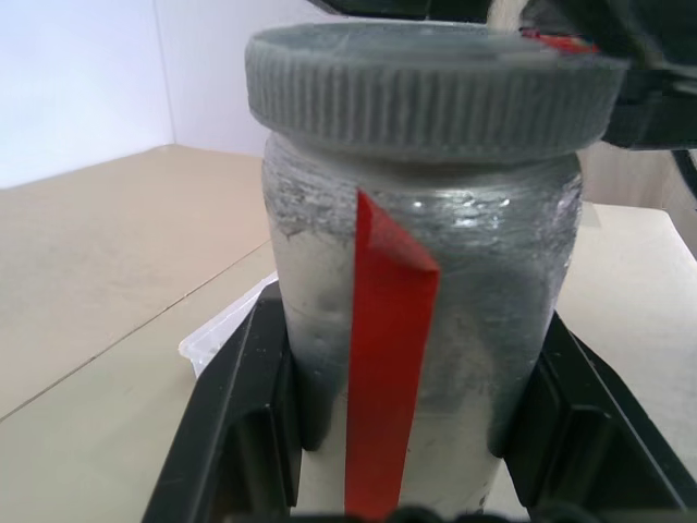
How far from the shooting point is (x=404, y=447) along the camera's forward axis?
64 mm

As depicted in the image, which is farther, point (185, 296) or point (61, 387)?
point (185, 296)

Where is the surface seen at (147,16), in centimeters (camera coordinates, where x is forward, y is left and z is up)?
(72.7, 34.9, 41.5)

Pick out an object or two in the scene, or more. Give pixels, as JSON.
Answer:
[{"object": "jar", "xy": [419, 327]}, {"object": "box", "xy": [222, 331]}]

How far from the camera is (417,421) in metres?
0.062

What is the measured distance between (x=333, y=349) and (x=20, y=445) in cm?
23.2

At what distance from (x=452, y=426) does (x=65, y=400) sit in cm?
24.9

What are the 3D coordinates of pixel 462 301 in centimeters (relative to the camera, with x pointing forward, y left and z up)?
(5.5, -1.4, -0.5)

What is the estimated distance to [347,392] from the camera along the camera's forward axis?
0.197 feet

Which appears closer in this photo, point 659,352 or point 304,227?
point 304,227

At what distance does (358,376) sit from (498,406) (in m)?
0.023

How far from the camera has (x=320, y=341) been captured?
6.1 cm

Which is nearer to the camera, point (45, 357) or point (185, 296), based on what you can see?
point (45, 357)

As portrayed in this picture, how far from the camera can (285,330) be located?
0.229 feet

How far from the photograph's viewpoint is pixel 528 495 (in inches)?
2.68

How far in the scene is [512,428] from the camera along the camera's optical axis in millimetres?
71

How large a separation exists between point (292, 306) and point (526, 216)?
3.4 cm

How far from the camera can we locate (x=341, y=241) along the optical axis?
2.21 inches
